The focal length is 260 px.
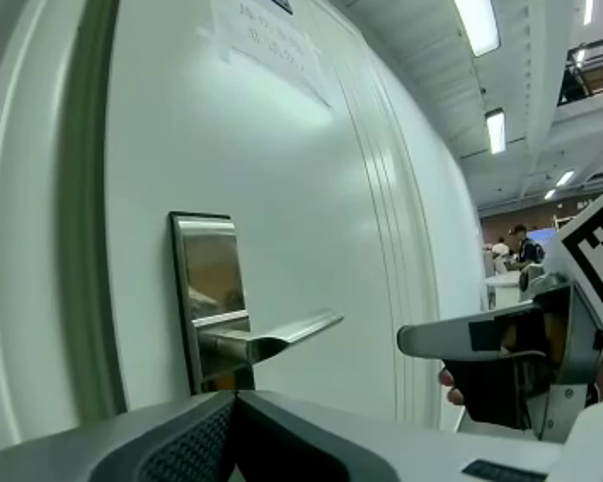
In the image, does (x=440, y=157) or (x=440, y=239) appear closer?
(x=440, y=239)

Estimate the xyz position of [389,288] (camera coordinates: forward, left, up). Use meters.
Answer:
(0.592, -0.202, -0.105)

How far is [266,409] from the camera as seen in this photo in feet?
0.264

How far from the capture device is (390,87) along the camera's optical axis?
1174mm

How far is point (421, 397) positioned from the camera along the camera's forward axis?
71.2cm

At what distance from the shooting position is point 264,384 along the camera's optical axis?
254 millimetres

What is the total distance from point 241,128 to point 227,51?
0.477 feet

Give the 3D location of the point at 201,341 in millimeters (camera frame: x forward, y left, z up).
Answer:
(197, 82, -86)

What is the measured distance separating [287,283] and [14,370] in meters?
0.289

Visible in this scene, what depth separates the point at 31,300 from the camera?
0.117 meters

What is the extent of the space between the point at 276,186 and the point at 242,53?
23.6cm

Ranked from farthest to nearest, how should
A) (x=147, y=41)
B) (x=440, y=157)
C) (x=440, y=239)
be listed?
1. (x=440, y=157)
2. (x=440, y=239)
3. (x=147, y=41)

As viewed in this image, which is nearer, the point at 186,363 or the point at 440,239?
the point at 186,363

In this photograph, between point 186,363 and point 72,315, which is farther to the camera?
point 186,363

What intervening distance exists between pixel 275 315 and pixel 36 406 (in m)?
0.249

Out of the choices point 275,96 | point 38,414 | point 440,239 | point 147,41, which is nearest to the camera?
point 38,414

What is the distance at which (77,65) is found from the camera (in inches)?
6.80

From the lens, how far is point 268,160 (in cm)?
34.3

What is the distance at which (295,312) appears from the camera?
1.049 feet

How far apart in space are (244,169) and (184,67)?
0.151 metres

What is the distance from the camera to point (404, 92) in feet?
4.756

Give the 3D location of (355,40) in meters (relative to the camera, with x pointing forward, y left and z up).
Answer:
(1.009, -0.274, 0.861)

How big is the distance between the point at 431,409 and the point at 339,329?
738mm
